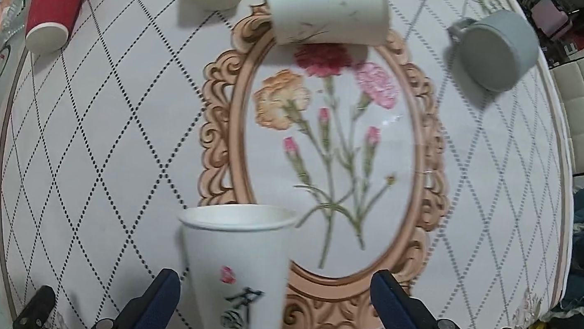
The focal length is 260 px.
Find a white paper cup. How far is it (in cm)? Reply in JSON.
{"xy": [236, 246], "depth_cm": 12.2}
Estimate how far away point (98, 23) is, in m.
0.189
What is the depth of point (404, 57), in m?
0.195
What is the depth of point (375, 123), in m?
0.194
